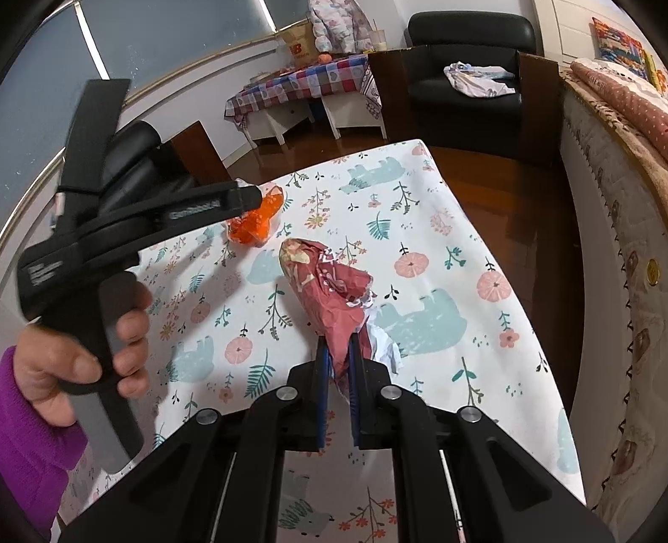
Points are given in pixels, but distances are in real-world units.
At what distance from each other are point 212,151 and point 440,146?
1162 mm

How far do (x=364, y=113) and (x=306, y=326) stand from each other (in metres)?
1.551

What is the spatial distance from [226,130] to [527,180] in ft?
6.979

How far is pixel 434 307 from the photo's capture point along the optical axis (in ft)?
0.466

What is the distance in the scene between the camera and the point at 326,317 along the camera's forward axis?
118 millimetres

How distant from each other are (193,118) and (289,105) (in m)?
0.771

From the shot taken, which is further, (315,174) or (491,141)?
(491,141)

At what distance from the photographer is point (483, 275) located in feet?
0.452

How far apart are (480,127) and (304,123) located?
5.189 feet

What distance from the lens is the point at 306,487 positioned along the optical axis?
0.320 ft

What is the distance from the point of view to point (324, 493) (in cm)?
9.4

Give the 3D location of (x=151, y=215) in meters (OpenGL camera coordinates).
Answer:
(-0.082, 0.025, -0.094)

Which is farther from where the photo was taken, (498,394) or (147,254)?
(147,254)

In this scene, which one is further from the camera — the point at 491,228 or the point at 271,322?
the point at 491,228

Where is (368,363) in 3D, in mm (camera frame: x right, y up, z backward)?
(13, -35, -93)

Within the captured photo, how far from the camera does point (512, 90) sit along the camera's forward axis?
0.703 meters

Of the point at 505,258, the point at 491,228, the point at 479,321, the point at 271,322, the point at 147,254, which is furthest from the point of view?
the point at 491,228

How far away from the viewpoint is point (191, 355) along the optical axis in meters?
0.175

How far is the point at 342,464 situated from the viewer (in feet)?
0.336

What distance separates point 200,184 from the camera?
3.576 ft

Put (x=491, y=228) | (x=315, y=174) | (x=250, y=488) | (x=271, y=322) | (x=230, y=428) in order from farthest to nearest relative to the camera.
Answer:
(x=491, y=228), (x=315, y=174), (x=271, y=322), (x=230, y=428), (x=250, y=488)

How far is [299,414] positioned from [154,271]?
0.995ft

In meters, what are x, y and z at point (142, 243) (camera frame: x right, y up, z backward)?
(-0.083, 0.013, -0.091)
